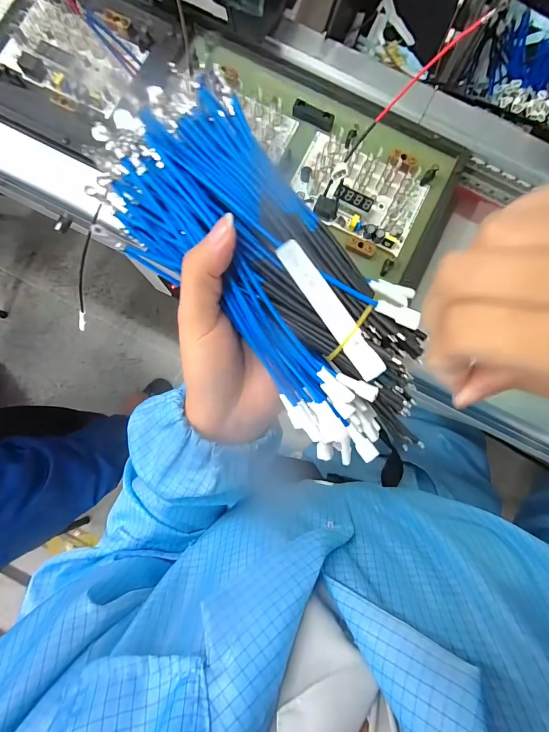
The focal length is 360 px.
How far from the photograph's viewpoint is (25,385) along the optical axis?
108.1 cm

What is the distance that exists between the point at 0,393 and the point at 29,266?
0.412 m

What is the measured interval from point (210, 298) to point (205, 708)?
0.567 feet

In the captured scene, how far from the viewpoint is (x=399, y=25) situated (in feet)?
1.566

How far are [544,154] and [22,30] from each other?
1.938ft

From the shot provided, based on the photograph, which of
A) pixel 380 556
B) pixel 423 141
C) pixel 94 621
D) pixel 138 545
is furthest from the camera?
pixel 423 141

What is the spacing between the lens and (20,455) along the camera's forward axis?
55.4cm

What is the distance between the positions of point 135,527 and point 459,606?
8.85 inches

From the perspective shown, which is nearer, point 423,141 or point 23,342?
point 423,141

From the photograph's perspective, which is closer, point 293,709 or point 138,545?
point 293,709

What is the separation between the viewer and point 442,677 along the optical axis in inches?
5.53

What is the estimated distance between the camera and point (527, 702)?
0.511ft

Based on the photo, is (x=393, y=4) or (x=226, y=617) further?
(x=393, y=4)

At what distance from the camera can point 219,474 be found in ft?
0.687

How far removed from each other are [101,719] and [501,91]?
652 millimetres

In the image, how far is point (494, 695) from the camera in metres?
0.158

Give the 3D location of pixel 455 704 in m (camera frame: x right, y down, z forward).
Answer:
(0.068, 0.126, 0.133)

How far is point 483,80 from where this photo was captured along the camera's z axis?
17.80 inches

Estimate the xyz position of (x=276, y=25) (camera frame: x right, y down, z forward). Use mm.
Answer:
(3, -375, 391)

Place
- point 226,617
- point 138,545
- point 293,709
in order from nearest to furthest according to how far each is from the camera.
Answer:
1. point 293,709
2. point 226,617
3. point 138,545

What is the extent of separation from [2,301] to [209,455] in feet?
4.208

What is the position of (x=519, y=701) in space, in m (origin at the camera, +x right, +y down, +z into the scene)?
(0.108, 0.147, 0.156)

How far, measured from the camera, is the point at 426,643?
15.3cm
